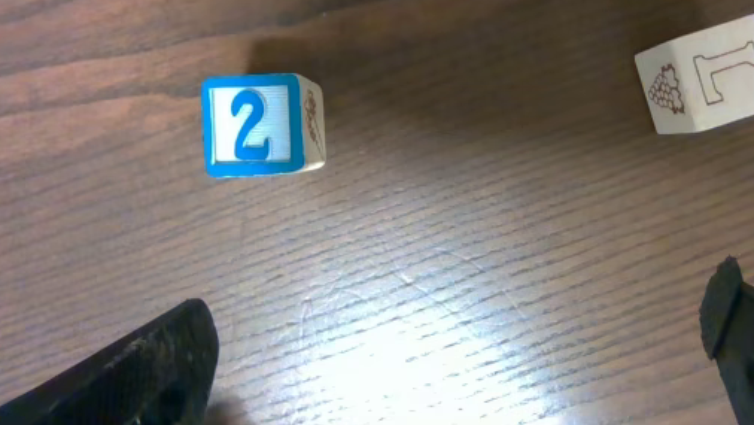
Query: How far ahead along the tool axis is the white block @ 708,72 from the TCP? Reply in plain English.
Result: The white block @ 708,72 lies ahead of the gripper tips, along the gripper axis, by 3.0 inches.
Query: Must the jaws be moved left so they line up with the white block @ 708,72? Return a boolean.
Result: False
